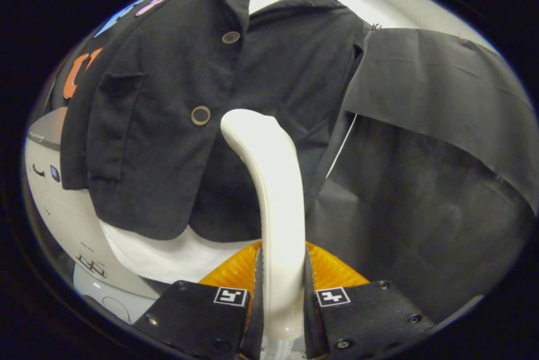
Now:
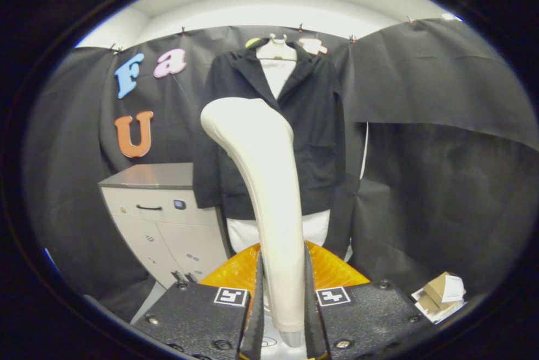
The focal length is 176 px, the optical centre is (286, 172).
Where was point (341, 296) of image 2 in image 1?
on the gripper
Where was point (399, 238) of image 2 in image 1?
[352, 263]
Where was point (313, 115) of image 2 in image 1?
[307, 56]
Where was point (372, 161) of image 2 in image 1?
[345, 159]
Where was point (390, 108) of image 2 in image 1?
[400, 107]
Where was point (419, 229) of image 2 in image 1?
[381, 261]
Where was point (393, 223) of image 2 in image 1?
[349, 244]
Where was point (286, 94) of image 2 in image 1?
[272, 12]
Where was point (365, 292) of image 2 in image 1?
on the gripper
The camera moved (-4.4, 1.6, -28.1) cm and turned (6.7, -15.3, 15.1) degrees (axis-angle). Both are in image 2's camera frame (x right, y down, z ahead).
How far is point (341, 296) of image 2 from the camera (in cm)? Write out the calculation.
Same point in image 1: it moves with the camera, so can't triangulate
Depth ≈ 5.9 cm
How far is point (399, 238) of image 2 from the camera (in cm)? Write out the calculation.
Same point in image 1: (352, 263)
Lens distortion: too large to triangulate
Depth ≈ 81.1 cm
